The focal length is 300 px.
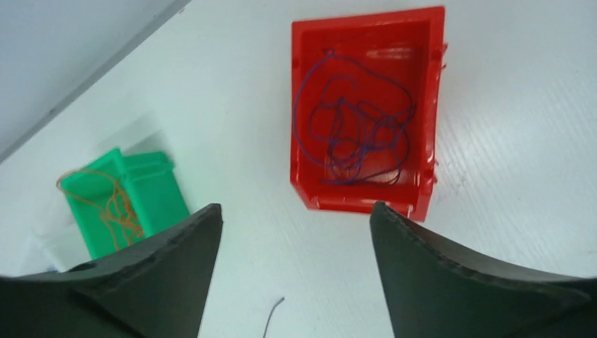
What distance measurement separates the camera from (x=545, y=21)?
258 millimetres

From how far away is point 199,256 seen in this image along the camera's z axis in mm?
114

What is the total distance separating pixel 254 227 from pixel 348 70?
22.3 cm

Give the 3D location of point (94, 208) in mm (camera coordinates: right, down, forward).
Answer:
(-276, 50, 407)

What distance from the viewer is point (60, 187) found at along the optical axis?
388 mm

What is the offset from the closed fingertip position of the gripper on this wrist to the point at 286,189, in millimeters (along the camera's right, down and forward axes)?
(-14, 4, 220)

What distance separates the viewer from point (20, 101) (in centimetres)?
45.6

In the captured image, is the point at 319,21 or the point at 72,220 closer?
the point at 319,21

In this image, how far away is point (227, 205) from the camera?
40.3 cm

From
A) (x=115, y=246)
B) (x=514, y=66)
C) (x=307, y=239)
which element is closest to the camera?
(x=514, y=66)

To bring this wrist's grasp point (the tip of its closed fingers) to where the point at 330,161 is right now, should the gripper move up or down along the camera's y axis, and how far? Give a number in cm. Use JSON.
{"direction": "up", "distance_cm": 2.9}

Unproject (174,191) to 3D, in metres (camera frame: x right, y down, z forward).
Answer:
(-0.170, 0.026, 0.412)

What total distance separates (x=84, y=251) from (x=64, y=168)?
0.152 m

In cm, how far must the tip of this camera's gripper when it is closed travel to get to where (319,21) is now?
17.3

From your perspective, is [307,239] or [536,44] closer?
[536,44]

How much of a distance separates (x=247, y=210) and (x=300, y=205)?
7.4cm

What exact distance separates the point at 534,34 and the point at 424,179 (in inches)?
6.43

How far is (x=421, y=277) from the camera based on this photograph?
0.288 ft

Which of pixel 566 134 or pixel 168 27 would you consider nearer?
pixel 566 134

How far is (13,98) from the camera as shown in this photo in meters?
0.446

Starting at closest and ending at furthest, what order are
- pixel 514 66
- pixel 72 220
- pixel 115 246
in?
pixel 514 66 → pixel 115 246 → pixel 72 220

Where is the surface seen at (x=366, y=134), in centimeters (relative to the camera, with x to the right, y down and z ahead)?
(7.1, -4.0, 32.0)

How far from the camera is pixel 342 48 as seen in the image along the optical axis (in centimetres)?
29.3

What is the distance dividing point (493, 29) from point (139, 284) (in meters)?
0.331

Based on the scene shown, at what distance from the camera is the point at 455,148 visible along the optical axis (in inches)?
11.72

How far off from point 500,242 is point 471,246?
0.087 ft

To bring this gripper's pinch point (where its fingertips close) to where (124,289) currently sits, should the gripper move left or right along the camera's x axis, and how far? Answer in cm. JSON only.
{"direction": "left", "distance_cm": 3.7}
